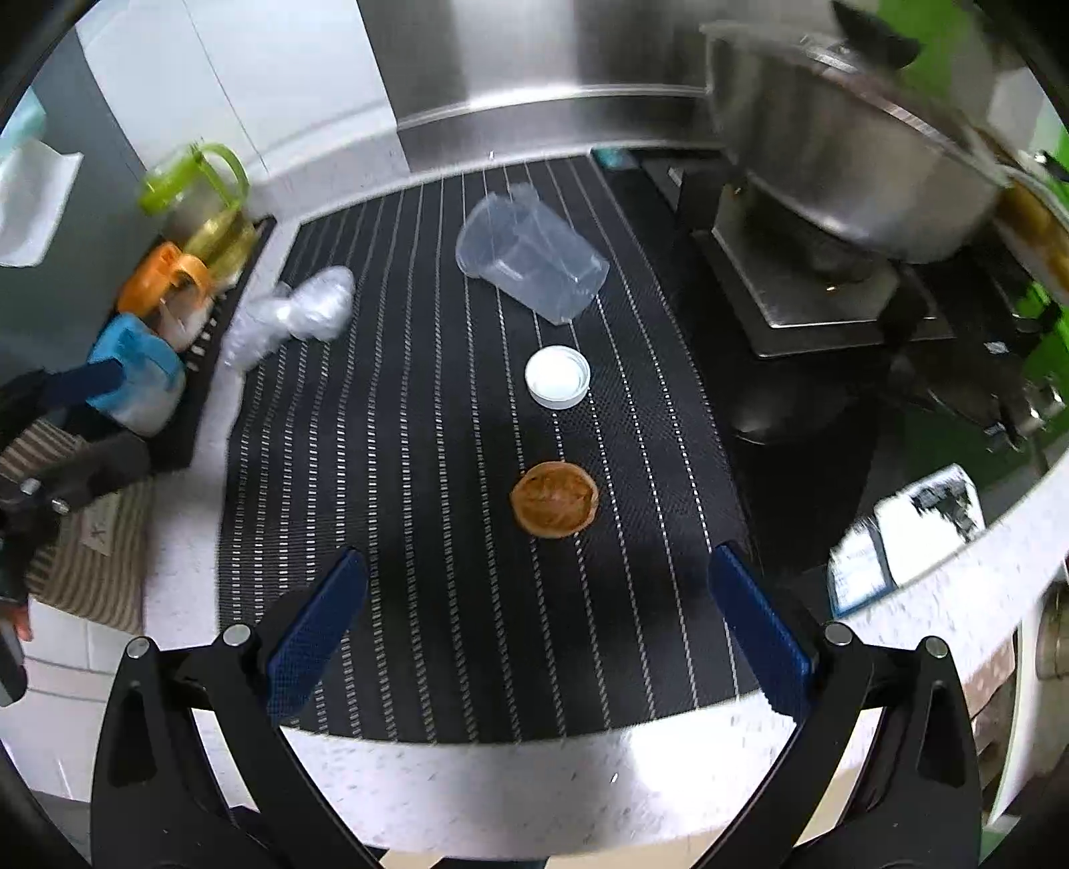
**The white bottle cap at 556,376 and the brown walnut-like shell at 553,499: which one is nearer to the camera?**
the brown walnut-like shell

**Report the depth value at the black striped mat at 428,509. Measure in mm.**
198 mm

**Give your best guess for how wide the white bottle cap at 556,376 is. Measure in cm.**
3.3 cm

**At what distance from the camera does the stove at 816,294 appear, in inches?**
8.6 in

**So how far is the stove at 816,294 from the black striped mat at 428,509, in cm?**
27.5 cm

